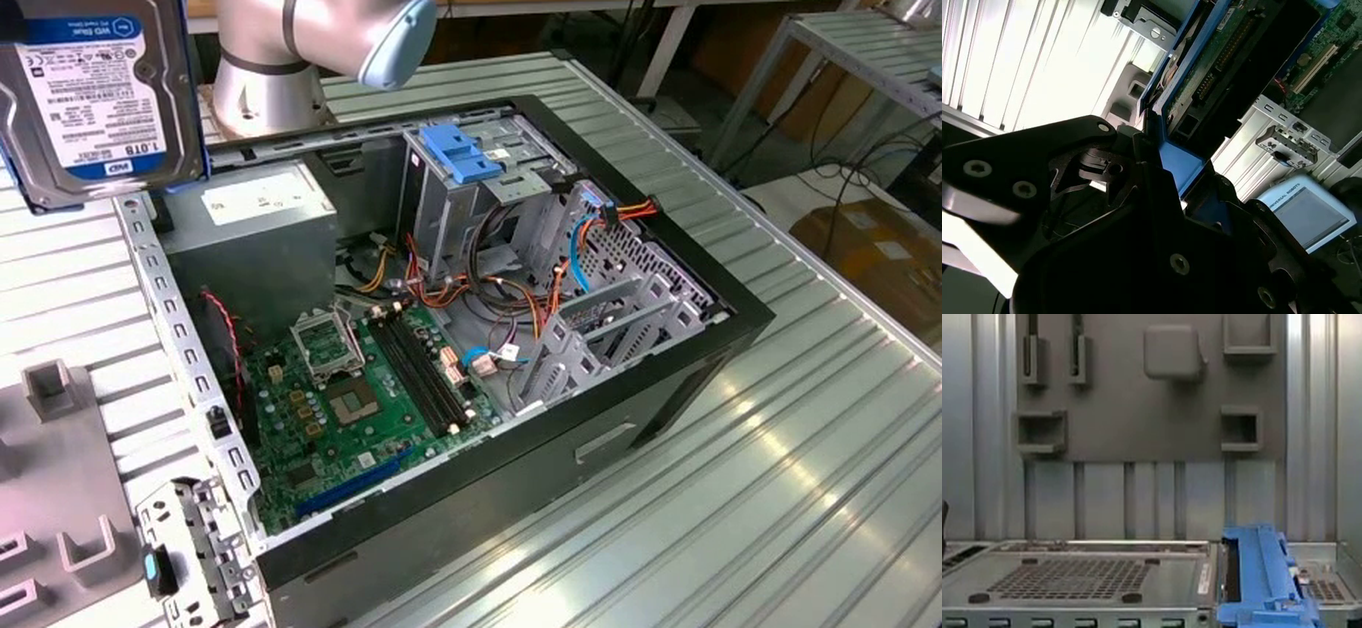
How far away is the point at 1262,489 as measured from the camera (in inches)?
18.57

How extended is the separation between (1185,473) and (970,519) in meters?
0.176

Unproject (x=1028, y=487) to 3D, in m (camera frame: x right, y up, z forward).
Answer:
(-0.096, -0.012, 0.497)

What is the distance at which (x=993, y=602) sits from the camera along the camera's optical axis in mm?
333

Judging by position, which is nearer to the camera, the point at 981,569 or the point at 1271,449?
the point at 981,569

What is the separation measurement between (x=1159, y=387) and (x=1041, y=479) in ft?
0.389

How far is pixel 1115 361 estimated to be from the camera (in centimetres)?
47.0

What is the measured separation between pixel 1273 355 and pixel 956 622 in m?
0.286

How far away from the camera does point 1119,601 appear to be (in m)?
0.326

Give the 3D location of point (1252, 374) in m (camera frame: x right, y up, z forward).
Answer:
(0.078, 0.075, 0.460)

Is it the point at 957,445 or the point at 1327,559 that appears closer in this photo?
the point at 1327,559

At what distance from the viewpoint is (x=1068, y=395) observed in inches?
18.77

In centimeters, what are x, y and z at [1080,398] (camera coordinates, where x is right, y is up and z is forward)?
(-5.4, 5.6, 47.6)

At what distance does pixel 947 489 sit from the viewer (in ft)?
1.664

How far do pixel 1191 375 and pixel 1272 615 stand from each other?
0.212 meters

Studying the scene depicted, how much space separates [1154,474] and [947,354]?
0.625 feet

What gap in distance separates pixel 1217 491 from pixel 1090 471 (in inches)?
3.96

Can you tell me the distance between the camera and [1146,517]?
0.483m

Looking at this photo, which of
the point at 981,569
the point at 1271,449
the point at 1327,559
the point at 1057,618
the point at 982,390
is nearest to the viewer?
the point at 1057,618

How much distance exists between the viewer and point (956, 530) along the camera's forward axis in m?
0.509

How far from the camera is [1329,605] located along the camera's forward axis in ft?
1.002

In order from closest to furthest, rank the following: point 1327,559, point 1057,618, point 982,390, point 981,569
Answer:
point 1057,618 → point 981,569 → point 1327,559 → point 982,390
